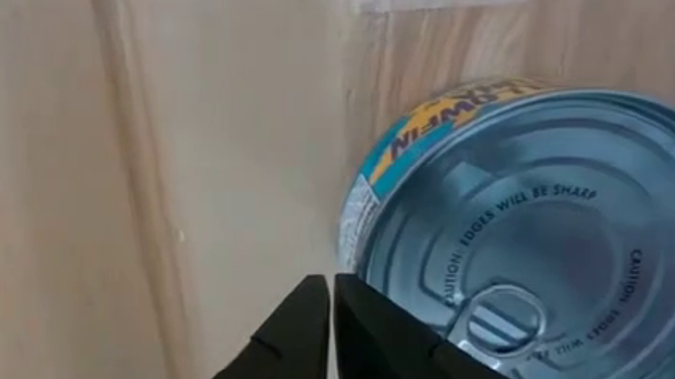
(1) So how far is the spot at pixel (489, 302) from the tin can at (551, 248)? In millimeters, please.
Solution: Around 18 millimeters.
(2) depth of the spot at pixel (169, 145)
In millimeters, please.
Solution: 126 millimeters, roughly.
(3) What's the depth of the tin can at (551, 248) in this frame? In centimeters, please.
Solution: Approximately 11.8 centimeters.
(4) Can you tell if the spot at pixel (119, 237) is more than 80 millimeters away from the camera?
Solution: Yes
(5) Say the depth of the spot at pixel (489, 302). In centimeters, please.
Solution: Roughly 12.0 centimeters from the viewpoint.
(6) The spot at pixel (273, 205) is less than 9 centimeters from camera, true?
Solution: No
